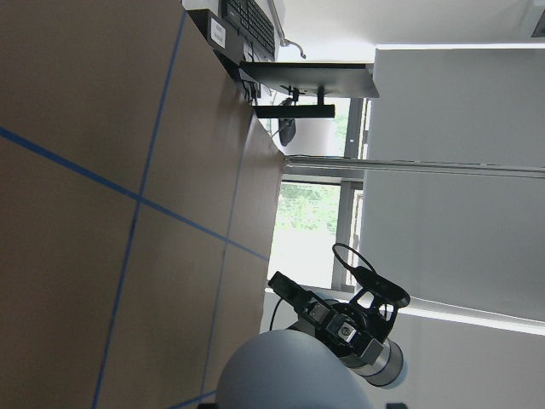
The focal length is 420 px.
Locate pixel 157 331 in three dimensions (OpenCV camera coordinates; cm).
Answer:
(-27.9, 23.4, 76.7)

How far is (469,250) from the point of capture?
1905 millimetres

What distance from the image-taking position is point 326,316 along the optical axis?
2.604 feet

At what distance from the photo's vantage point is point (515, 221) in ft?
6.075

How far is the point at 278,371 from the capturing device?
160 millimetres

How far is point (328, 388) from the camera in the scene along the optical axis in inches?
6.37

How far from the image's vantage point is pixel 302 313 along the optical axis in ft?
2.810

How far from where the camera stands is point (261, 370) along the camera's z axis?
0.163m

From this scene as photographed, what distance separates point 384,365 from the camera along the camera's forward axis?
868 millimetres

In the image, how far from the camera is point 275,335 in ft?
0.645
